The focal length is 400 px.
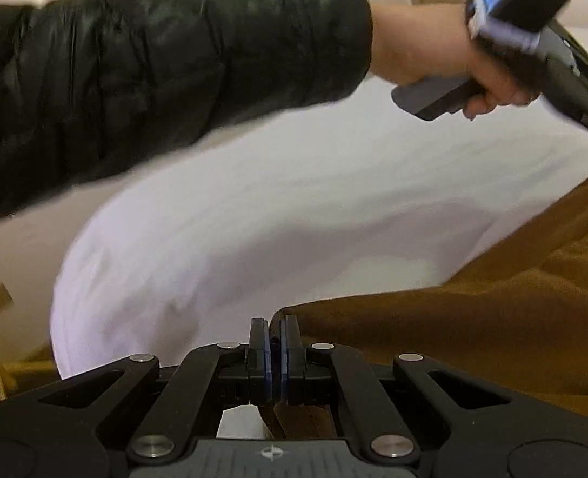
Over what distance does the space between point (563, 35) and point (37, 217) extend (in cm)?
171.5

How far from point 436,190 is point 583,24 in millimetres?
1932

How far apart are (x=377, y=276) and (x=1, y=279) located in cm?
167.7

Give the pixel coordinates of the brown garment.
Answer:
(547,297)

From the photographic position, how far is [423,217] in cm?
38.4

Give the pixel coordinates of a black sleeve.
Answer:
[104,86]

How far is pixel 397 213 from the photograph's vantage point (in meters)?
0.402

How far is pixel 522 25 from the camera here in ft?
0.585

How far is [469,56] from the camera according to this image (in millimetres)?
233

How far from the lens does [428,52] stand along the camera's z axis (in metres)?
0.244

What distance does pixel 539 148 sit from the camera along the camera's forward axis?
42.1 cm

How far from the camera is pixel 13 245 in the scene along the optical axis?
137.0cm

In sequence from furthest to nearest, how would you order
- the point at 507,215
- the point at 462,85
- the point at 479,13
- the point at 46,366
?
the point at 46,366, the point at 507,215, the point at 462,85, the point at 479,13

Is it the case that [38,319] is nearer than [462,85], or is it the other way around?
[462,85]

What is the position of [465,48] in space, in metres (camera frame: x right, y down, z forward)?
(0.115, -0.126, 0.230)

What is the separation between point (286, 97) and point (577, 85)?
0.194m

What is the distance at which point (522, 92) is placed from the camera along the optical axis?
0.780 feet

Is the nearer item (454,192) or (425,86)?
(425,86)

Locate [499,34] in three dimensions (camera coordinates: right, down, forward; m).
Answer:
(0.120, -0.117, 0.190)
